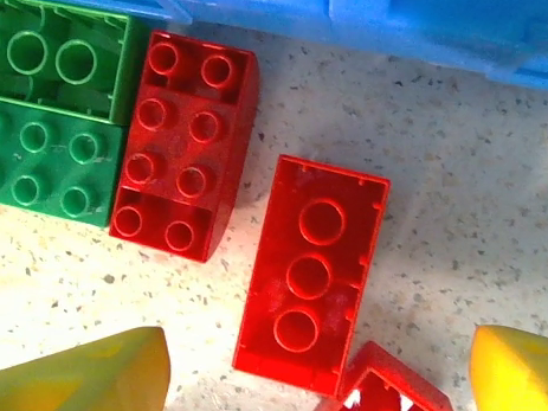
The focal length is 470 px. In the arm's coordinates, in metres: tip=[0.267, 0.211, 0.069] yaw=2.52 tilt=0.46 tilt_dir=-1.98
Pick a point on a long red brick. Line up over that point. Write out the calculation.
Long red brick: at (313, 271)
Where the gripper would land: (332, 298)
Error right in the picture ~ -0.005 m
Error up in the picture ~ 0.007 m
Picture right, in the arm's axes = (cos(yaw), sin(yaw)) = (cos(2.52), sin(2.52)) = (-0.813, 0.582)
Picture up, in the arm's axes = (-sin(yaw), cos(yaw)) = (-0.582, -0.813)
Move = error right * picture right + error up * picture up = -0.005 * (-0.813, 0.582) + 0.007 * (-0.582, -0.813) = (0.000, -0.009) m
Target = tip + move = (0.267, 0.211) + (0.000, -0.009) = (0.267, 0.202) m
Length of the move = sqrt(0.000**2 + (-0.009)**2) = 0.009 m
Lined up before the move (within 0.02 m)? 0.009 < 0.02, so yes
